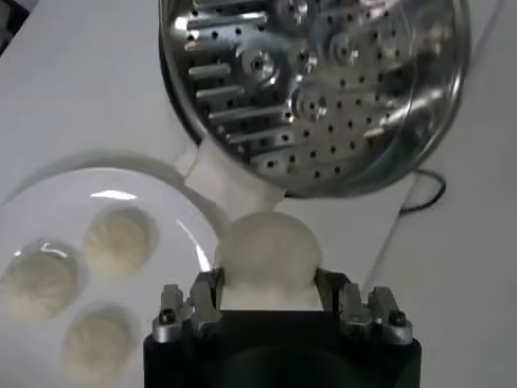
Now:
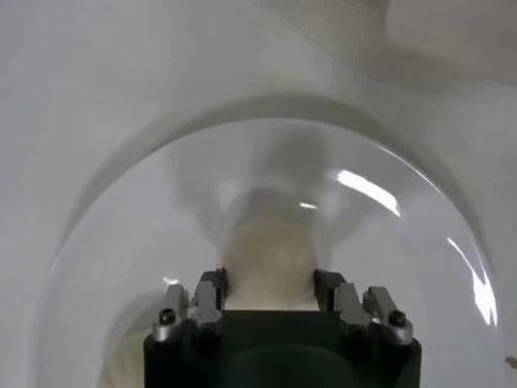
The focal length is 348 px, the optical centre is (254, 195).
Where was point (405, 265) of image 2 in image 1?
[193, 270]
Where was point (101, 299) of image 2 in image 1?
[20, 232]
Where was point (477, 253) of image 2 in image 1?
hidden
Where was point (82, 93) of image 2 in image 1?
[54, 122]
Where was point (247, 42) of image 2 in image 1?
[153, 130]
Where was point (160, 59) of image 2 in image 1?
[104, 121]
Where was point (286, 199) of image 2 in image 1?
[142, 215]
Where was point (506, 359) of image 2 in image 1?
hidden
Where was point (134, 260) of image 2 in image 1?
[48, 217]
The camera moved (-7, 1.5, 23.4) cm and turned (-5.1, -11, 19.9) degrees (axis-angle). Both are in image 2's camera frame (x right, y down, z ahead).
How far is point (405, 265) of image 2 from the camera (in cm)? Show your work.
Match in image 1: (193, 270)
Lens distortion: small
Without the rotation = (193, 270) rotated by (5.1, 11, -19.9) degrees = (283, 243)
Disparity in x = 283 - 405 = -122 px
Pixels from centre = 283 - 254 = 29 px
Depth = (focal length × move right - pixels from centre × move ahead) / disparity = (348 × (-7) - 29 × 23.4) / (-122) = (-2436 - 678.6) / (-122) = -3114.6 / (-122) = 25.5 cm
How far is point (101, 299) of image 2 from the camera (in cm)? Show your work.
Match in image 1: (20, 232)
Lens distortion: small
Without the rotation = (20, 232) rotated by (5.1, 11, -19.9) degrees = (126, 258)
Disparity in y = 258 - 299 = -41 px
Pixels from centre = 258 - 195 = 63 px
Depth = (focal length × move down - pixels from centre × move ahead) / disparity = (348 × 1.5 - 63 × 23.4) / (-41) = (522 - 1474.2) / (-41) = -952.2 / (-41) = 23.2 cm
